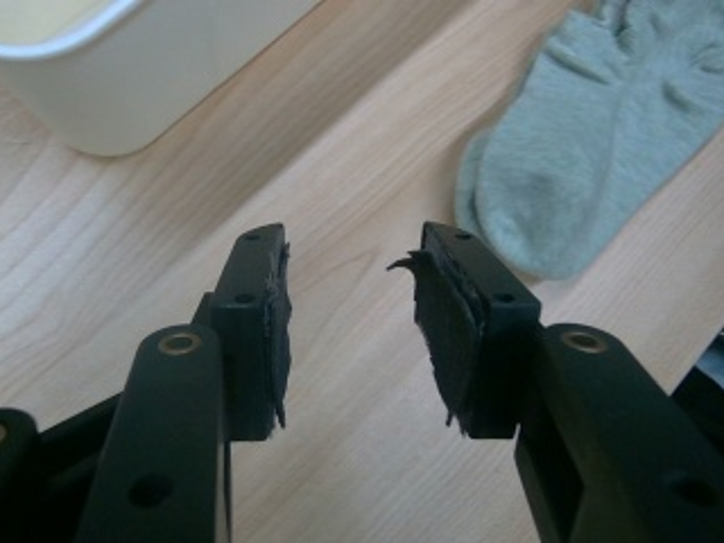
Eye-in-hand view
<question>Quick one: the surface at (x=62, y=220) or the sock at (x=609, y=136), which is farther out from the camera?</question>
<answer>It's the sock at (x=609, y=136).</answer>
